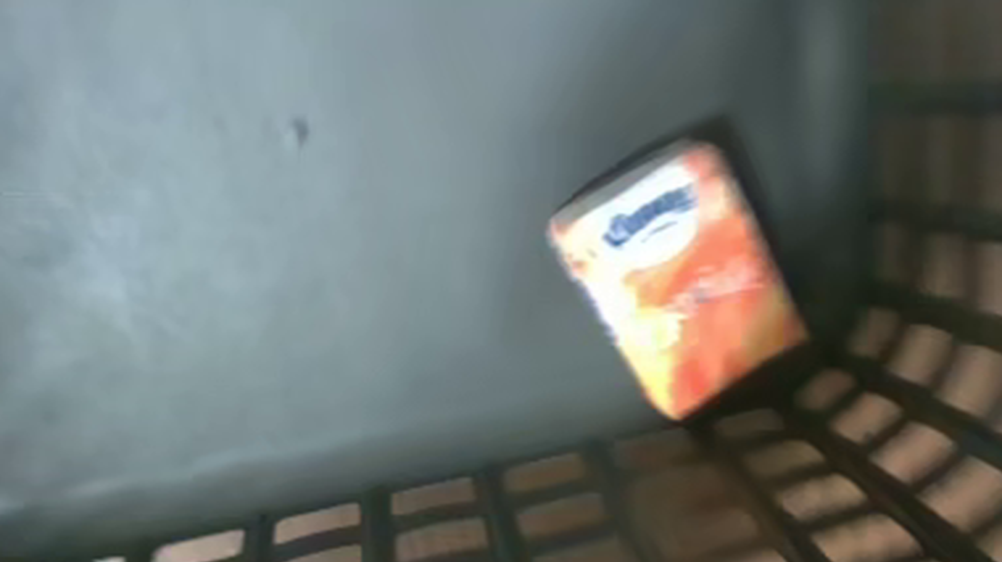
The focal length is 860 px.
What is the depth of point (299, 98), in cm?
25.3
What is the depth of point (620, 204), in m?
0.26
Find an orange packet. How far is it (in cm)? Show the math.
Position in the image: (655, 238)
Opposite edges: (622, 173), (739, 376)
Size in the image = √((739 − 622)² + (376 − 173)²) = 234 px
Physical size ≈ 7.6 cm
Distance = focal length × physical size ÷ size in the image = 860 × 7.6 ÷ 234 = 27.9 cm
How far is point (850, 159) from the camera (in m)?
0.28
